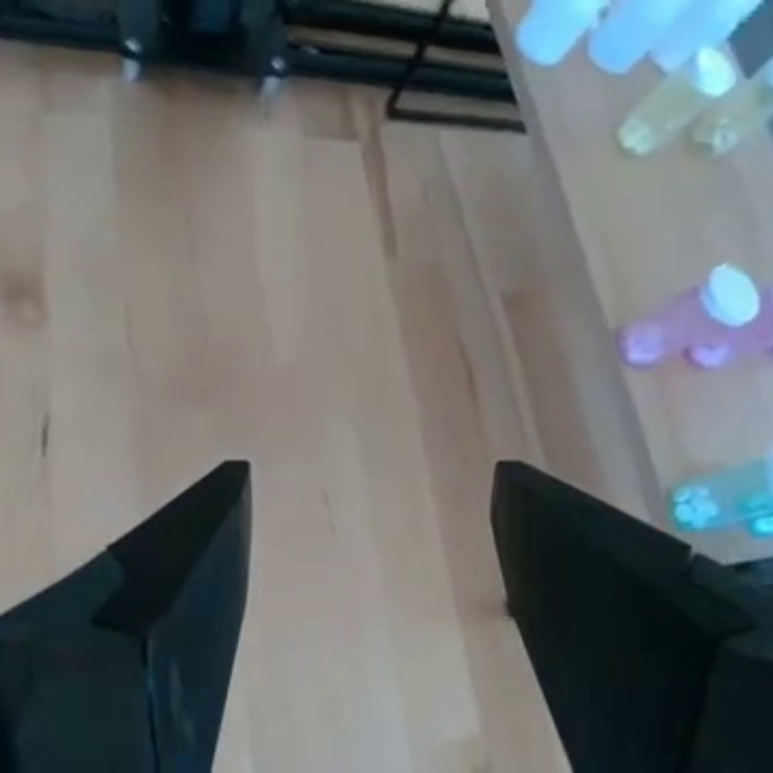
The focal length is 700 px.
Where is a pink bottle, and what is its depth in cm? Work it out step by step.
Location: (713, 310)
Edges: (629, 363), (751, 283)
Apparent span = √((751 - 629)² + (363 - 283)²) = 146 px
Real span ≈ 6.6 cm
Distance from the camera = focal length · real span / apparent span = 700 · 6.6 / 146 = 31.6 cm
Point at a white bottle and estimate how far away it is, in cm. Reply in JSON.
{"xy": [613, 44], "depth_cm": 42.6}
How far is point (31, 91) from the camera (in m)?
0.472
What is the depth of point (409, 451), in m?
0.465
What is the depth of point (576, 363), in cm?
53.9
